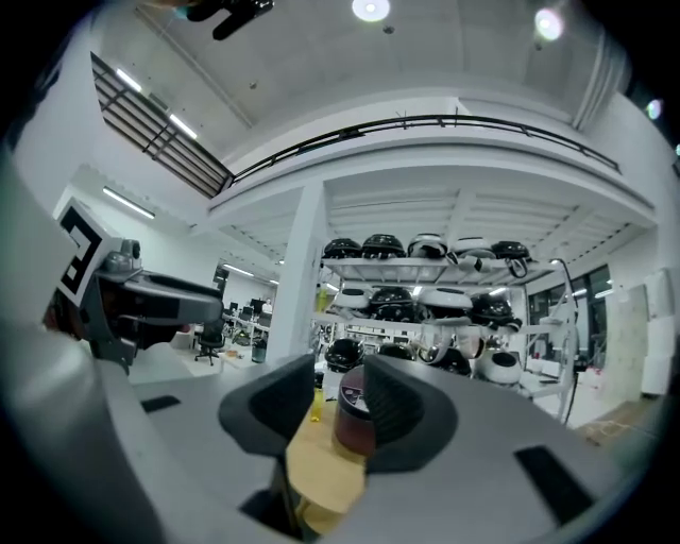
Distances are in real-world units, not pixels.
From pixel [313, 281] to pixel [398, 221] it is 164 centimeters.
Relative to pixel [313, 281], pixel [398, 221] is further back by 96 centimeters.
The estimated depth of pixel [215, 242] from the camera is 347 centimeters.
